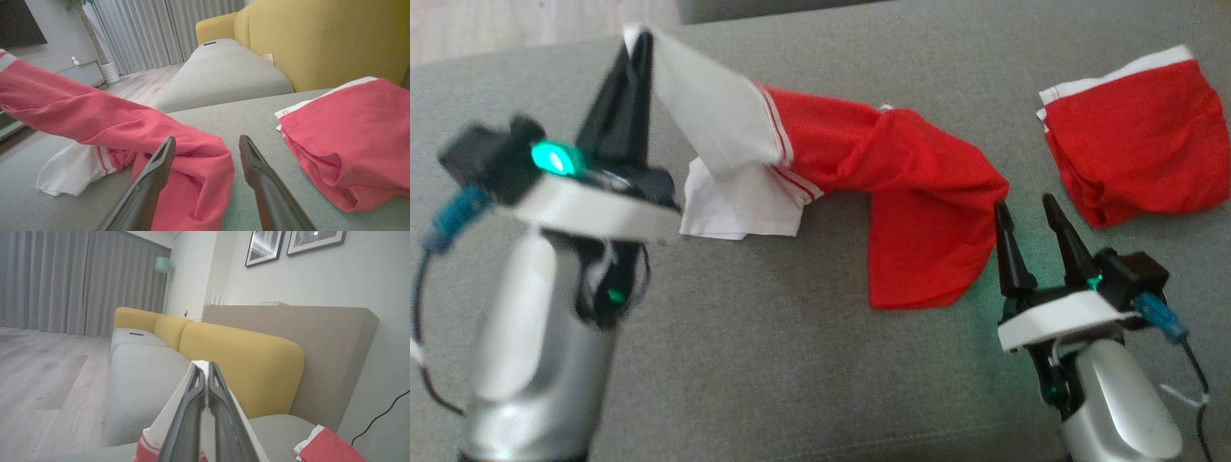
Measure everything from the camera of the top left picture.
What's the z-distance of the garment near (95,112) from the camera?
Close to 19.6 cm.
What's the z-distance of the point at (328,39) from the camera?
Close to 43.5 cm.
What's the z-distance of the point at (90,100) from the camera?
Close to 20.0 cm.
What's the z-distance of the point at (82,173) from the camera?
Close to 22.4 cm.
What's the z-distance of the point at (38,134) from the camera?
Close to 158.0 cm.
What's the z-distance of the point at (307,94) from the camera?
Close to 37.5 cm.
